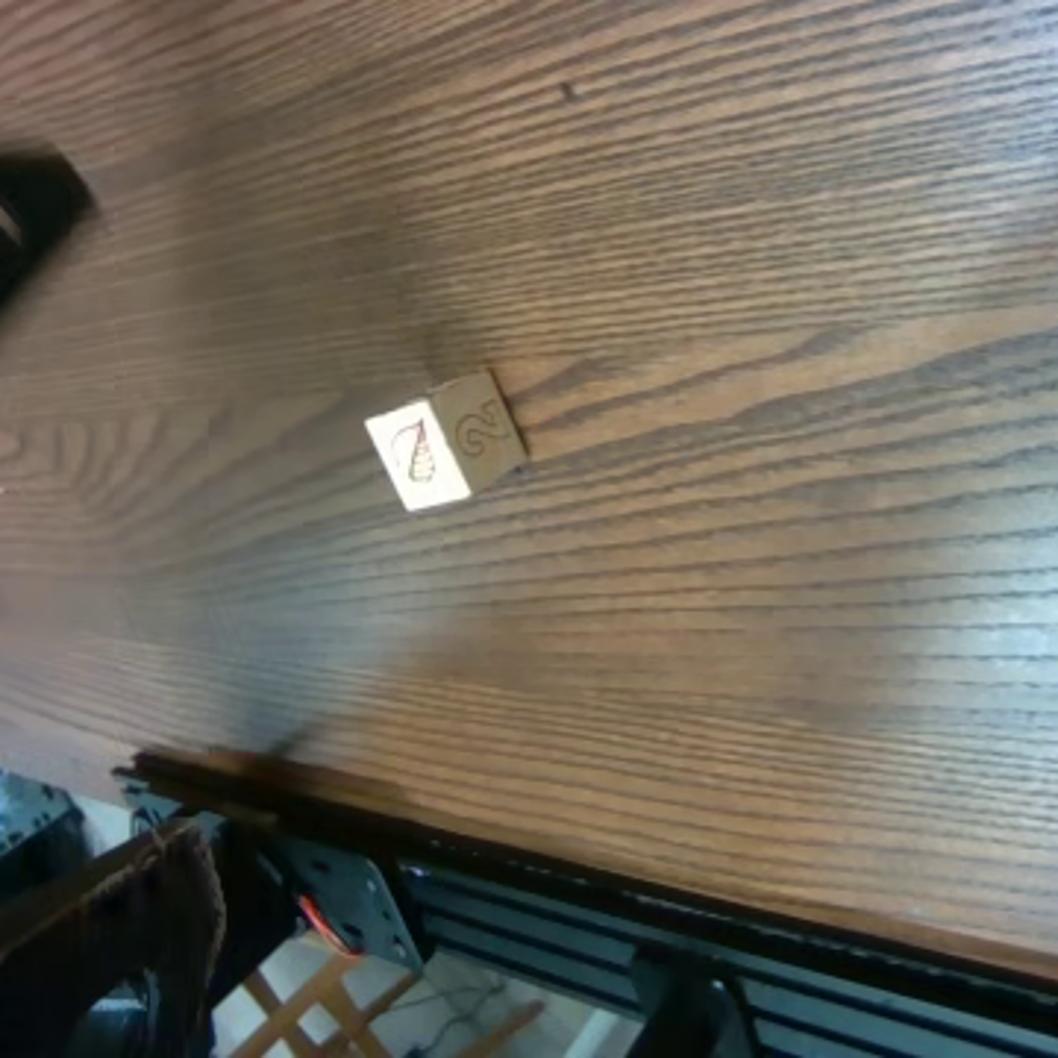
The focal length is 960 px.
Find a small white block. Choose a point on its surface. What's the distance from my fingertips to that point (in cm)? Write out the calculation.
Where the fingertips would meet: pixel (668, 875), depth ~ 9.5 cm
Small white block: pixel (448, 442), depth ~ 27.0 cm
Ahead = object depth - fingertip depth = 27.0 - 9.5 = 17.5 cm
Right of the fingertips ~ -6.3 cm
Down from the fingertips ~ -5.8 cm
Distance = sqrt(ahead**2 + right**2 + down**2) = sqrt(17.5**2 + (-6.3)**2 + (-5.8)**2) = 19.5 cm
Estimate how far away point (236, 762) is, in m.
0.51
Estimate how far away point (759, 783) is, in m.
0.31
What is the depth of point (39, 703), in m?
0.64
